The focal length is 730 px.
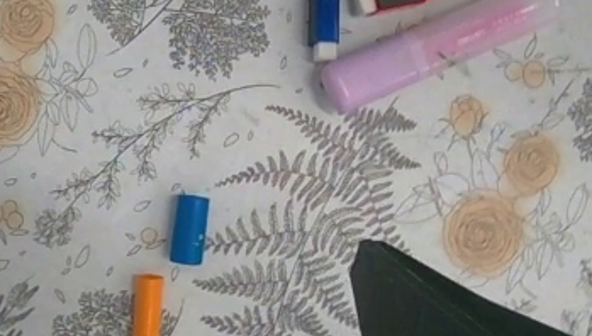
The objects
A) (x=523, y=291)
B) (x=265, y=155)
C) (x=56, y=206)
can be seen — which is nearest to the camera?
(x=56, y=206)

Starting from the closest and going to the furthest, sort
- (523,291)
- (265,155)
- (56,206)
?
(56,206) → (265,155) → (523,291)

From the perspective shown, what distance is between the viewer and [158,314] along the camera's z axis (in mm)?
329

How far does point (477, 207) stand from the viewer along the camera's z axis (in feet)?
1.213

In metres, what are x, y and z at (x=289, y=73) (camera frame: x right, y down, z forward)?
(-0.005, -0.044, 0.347)

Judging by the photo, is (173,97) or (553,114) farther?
(553,114)

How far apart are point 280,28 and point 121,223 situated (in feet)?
0.386

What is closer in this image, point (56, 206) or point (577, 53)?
point (56, 206)

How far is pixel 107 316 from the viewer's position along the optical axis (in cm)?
33.1

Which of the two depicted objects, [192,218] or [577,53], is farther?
[577,53]

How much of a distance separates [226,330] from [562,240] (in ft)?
0.551

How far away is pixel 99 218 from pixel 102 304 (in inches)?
1.59

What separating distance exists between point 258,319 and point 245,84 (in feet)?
0.364

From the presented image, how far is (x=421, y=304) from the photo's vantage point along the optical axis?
0.386 ft

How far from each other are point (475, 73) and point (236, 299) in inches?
6.16

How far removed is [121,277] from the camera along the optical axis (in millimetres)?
331

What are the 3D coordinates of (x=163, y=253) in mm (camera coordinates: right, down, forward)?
(-62, 40, 336)

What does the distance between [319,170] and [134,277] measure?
0.100 metres

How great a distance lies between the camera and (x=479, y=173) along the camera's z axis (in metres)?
0.369

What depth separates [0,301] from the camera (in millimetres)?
319

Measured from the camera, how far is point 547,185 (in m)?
0.377

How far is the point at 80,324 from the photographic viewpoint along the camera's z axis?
1.075 ft

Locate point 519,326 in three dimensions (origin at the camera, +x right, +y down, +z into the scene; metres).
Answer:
(0.029, 0.021, 0.106)
